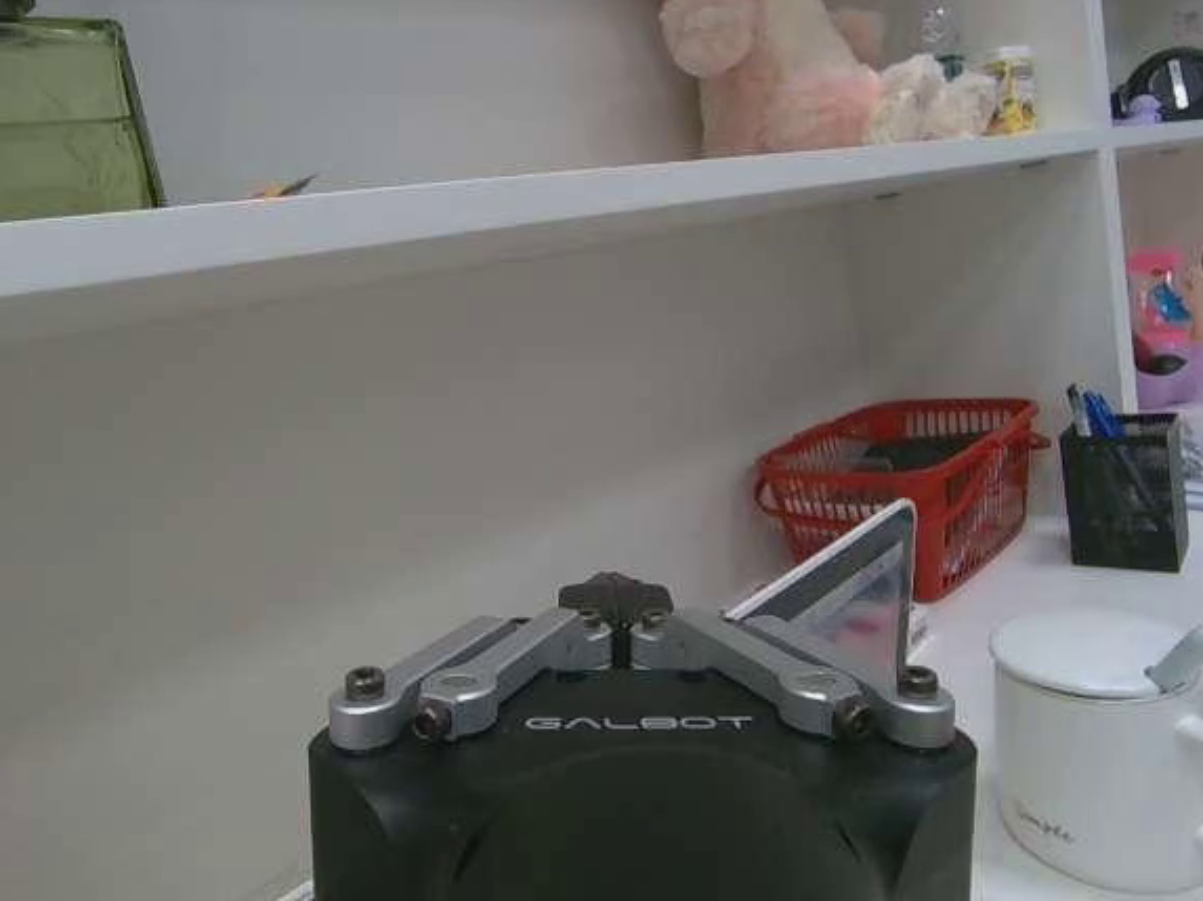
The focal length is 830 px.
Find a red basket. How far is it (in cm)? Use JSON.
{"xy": [971, 500], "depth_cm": 66.0}
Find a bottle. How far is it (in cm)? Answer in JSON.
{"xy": [17, 112], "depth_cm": 29.7}
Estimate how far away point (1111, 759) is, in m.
0.35
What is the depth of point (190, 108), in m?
0.46
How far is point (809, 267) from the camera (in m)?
0.83
